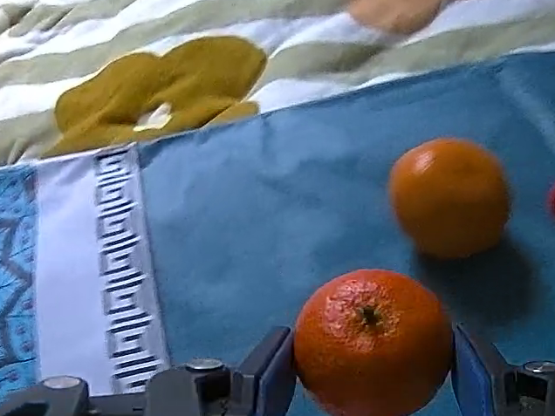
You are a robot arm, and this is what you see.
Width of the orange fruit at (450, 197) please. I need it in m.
Looks like 0.054 meters.

